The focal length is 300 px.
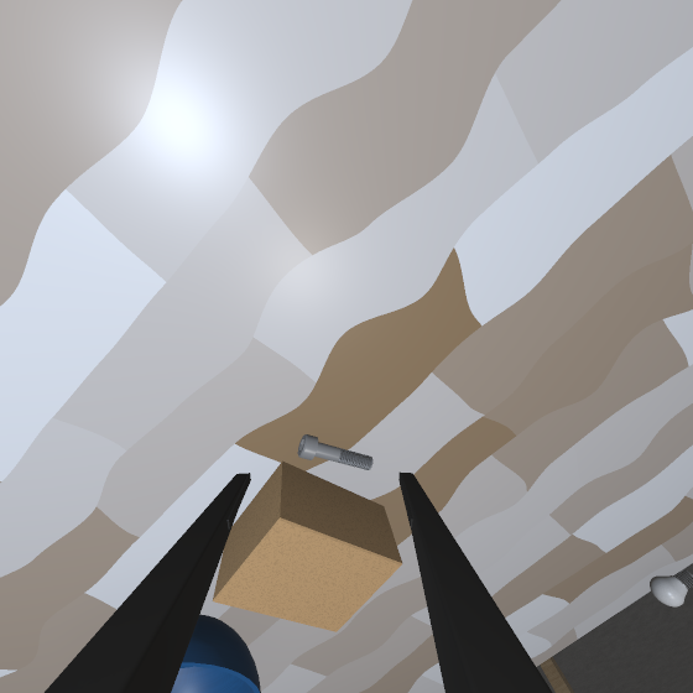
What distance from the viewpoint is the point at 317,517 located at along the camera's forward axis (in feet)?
0.50

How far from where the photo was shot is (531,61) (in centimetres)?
12.3

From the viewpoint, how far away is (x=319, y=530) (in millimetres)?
146

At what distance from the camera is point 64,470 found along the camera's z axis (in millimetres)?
153

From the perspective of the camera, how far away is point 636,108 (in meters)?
0.14

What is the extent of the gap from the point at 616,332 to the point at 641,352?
27mm

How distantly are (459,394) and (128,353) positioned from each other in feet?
0.56

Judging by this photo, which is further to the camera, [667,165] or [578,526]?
[578,526]

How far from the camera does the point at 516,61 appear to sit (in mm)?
122

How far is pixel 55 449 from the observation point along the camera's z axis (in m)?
0.15

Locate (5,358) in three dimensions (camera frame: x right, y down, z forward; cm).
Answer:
(-14.6, 0.5, 13.1)

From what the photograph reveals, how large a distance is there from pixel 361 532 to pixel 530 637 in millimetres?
277

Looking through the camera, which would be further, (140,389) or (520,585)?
(520,585)

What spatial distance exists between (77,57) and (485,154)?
0.15 metres

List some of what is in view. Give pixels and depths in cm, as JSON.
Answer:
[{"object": "bulb", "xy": [672, 588], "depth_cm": 27.2}, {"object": "box", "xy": [306, 552], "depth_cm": 14.7}, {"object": "bowl", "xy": [219, 655], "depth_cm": 17.2}, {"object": "bolt", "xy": [332, 453], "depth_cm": 16.5}]

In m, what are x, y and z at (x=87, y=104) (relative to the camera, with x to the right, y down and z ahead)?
(-0.090, -0.084, 0.106)

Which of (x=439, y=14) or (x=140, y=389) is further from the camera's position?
(x=140, y=389)

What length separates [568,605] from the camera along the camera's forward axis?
0.925ft
